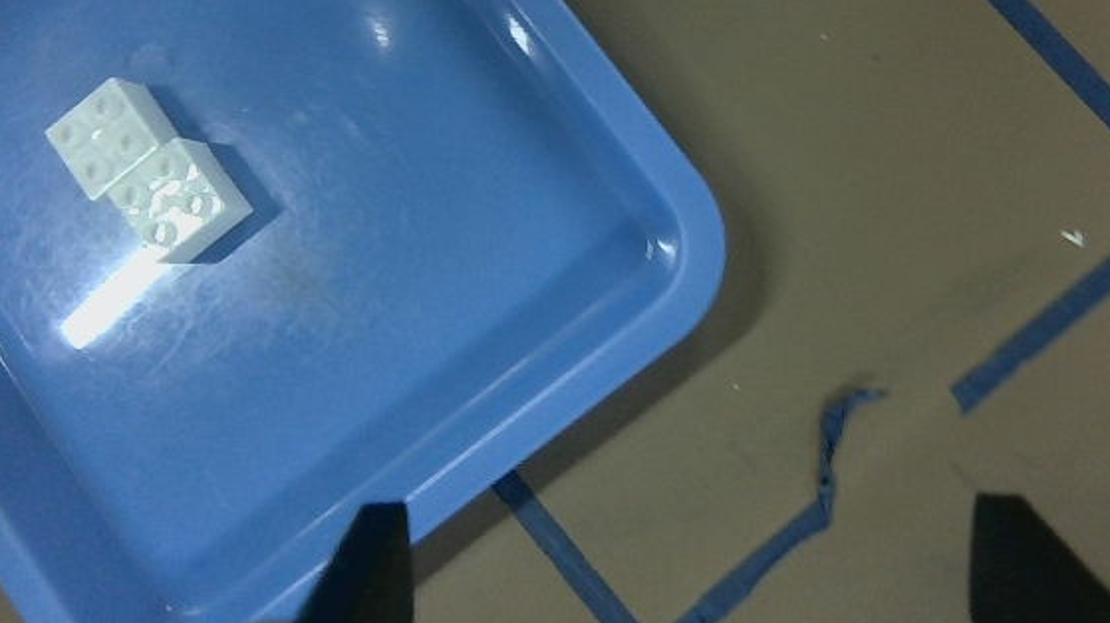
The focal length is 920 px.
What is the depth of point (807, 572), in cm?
30.6
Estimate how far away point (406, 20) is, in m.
0.332
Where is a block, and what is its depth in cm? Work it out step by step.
Pixel: (118, 125)
Edges: (67, 168), (151, 98)
Size in the image = √((151 - 67)² + (168 - 98)²) = 109 px
Actual size ≈ 3.7 cm
Distance from the camera = focal length × actual size / size in the image = 920 × 3.7 / 109 = 31.2 cm
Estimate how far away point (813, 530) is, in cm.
30.6
